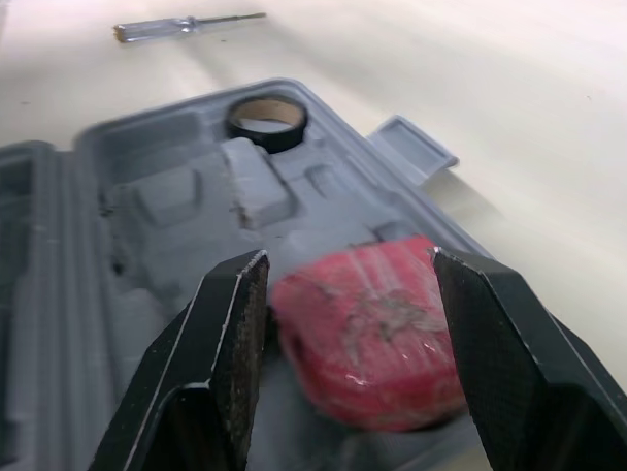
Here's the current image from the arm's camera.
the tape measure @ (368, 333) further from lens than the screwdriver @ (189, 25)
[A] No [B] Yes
[A] No
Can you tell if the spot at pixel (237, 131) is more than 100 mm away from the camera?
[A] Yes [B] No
[A] Yes
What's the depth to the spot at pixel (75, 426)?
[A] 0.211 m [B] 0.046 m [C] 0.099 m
[C] 0.099 m
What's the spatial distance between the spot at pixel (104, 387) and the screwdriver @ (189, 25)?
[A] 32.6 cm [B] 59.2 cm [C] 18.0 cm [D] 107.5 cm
[A] 32.6 cm
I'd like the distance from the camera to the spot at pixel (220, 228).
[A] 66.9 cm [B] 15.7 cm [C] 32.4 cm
[B] 15.7 cm
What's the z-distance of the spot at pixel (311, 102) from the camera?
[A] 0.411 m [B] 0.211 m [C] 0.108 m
[B] 0.211 m
